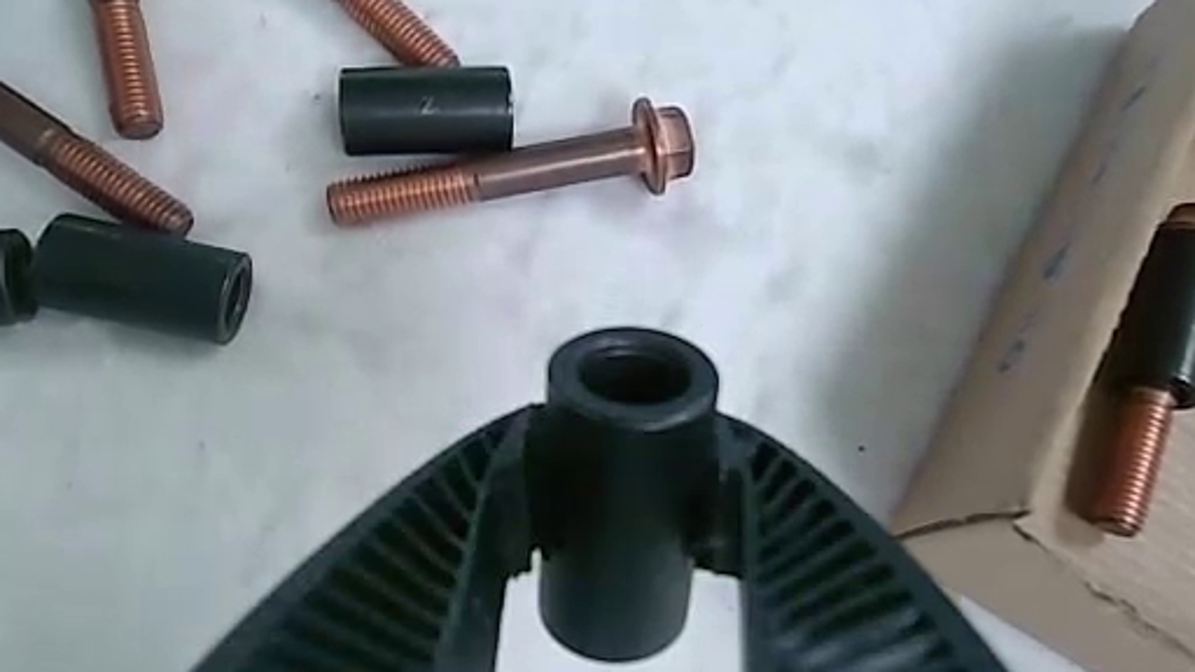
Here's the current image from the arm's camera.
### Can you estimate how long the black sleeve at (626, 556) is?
approximately 42 mm

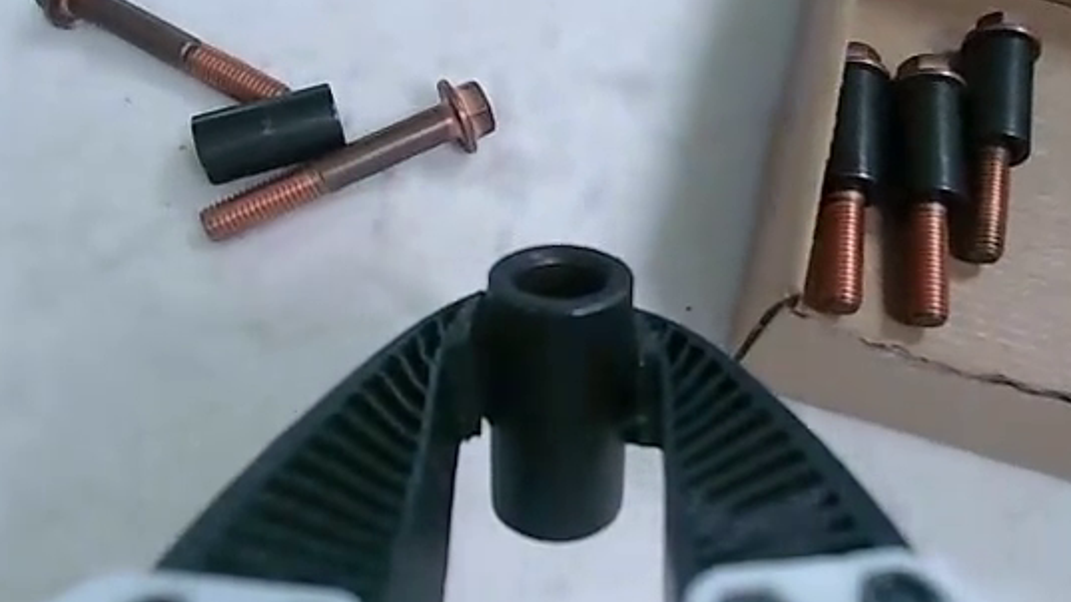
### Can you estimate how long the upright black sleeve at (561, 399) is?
approximately 42 mm

